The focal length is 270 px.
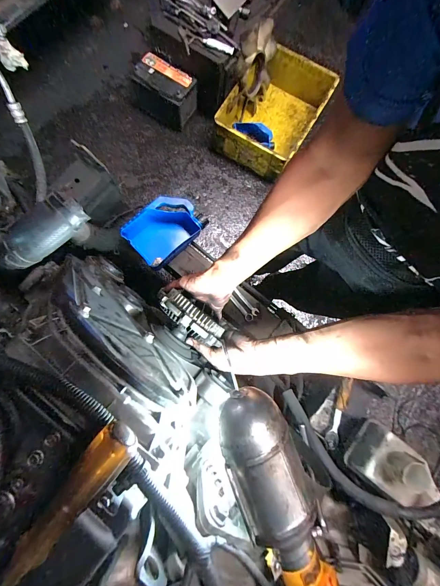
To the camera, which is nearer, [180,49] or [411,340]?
[411,340]

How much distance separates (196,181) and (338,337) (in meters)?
1.18

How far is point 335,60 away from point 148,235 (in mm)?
1698

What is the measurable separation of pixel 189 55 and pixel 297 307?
1.15m

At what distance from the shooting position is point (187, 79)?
3.987 feet

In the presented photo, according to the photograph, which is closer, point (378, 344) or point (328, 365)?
point (378, 344)

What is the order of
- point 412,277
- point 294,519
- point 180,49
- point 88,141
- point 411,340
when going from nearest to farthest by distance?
point 294,519 → point 411,340 → point 412,277 → point 180,49 → point 88,141

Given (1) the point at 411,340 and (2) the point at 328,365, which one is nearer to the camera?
(1) the point at 411,340

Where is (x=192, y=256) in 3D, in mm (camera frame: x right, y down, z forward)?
(-84, -115, 797)

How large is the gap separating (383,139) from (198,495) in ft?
1.41

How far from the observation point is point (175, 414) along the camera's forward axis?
28.6 centimetres

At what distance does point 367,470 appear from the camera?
0.57 metres

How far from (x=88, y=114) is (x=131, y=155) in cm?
29.2

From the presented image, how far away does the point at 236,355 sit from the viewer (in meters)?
0.50

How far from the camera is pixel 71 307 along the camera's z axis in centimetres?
29.4

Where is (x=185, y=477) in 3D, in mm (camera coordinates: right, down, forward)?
(-44, 219, 339)

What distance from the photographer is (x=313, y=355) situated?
437mm

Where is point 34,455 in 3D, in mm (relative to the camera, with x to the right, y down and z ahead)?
(-170, 147, 247)

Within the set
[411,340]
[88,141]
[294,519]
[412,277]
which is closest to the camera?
[294,519]

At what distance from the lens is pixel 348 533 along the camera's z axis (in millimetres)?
649

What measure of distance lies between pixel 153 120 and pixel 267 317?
1.17 metres

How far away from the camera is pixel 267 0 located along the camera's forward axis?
3.818 feet

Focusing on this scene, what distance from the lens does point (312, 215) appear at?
382 millimetres
